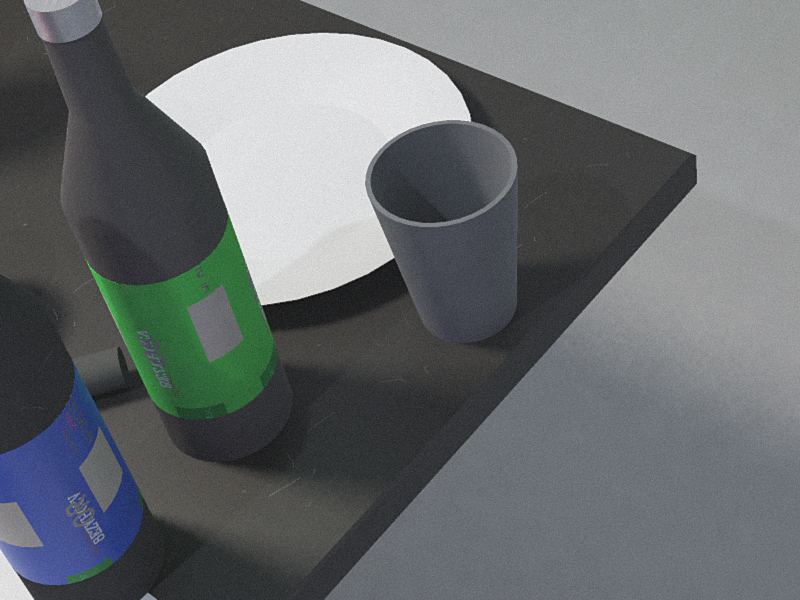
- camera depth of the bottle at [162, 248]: 73 centimeters
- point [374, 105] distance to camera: 103 centimeters
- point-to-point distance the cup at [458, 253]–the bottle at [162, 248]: 17 centimeters
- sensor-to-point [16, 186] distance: 105 centimeters
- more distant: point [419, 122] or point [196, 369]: point [419, 122]
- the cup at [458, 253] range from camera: 82 centimeters
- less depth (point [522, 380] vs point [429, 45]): point [522, 380]
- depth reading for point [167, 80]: 106 centimeters
